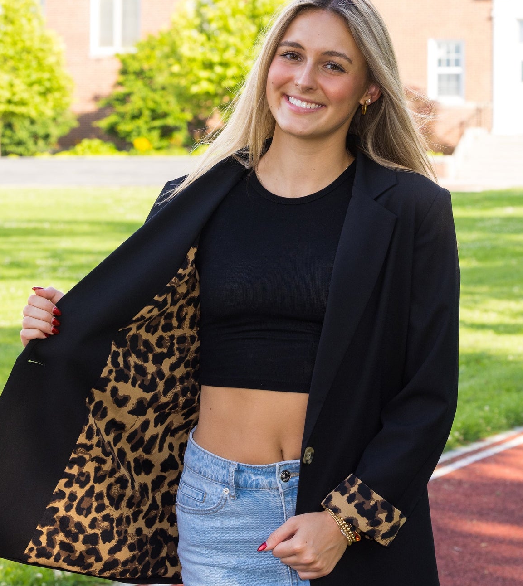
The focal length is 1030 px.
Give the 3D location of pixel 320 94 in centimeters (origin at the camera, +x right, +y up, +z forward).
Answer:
(15, 53, 273)

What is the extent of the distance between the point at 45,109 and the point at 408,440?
37.8 meters

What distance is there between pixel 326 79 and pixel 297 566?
1248mm

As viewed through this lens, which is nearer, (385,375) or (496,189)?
(385,375)

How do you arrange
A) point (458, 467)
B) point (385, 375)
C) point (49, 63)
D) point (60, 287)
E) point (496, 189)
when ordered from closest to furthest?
point (385, 375) → point (458, 467) → point (60, 287) → point (496, 189) → point (49, 63)

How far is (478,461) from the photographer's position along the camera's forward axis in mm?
6983

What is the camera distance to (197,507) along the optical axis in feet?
8.87

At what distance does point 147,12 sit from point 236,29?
9.12 metres

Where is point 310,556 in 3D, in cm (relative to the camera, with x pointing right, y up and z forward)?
(12, -62, 242)

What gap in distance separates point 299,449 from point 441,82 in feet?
123

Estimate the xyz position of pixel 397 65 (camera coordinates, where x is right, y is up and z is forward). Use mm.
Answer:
(368, 617, 2798)

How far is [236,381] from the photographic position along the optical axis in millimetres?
2668

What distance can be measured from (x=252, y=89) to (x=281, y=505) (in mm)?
1186

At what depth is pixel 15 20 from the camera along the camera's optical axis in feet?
127

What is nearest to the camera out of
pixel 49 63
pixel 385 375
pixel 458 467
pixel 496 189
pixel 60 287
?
pixel 385 375

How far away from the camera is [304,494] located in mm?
2530

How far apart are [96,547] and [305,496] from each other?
66 cm

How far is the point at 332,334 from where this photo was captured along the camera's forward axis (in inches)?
98.8

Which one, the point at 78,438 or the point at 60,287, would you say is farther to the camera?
the point at 60,287

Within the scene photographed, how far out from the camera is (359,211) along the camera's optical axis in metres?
2.63

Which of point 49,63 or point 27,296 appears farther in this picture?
point 49,63

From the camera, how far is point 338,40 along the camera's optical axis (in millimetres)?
2697

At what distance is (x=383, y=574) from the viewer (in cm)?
259
